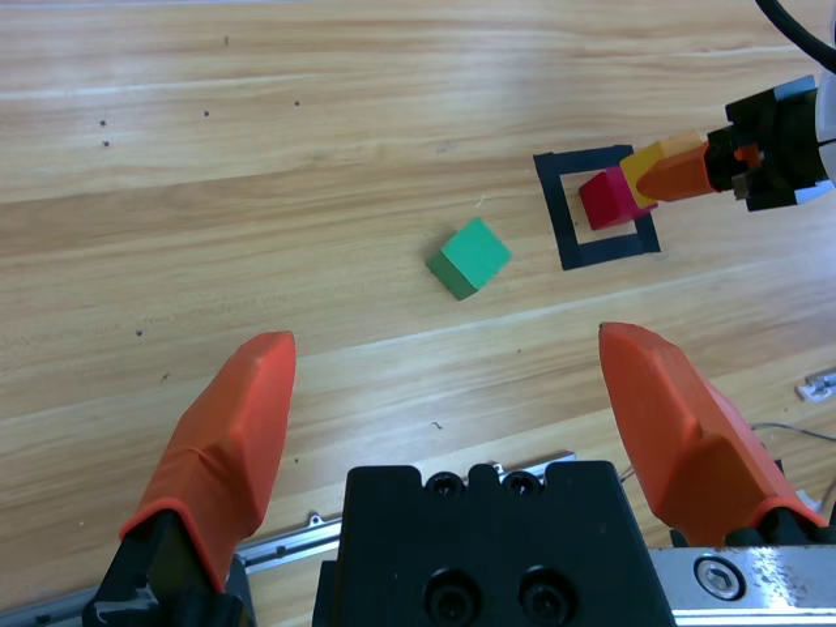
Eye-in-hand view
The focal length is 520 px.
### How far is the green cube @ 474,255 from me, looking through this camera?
The camera is 0.369 meters from the green cube @ 474,255.

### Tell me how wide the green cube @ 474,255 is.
The green cube @ 474,255: about 0.050 meters.

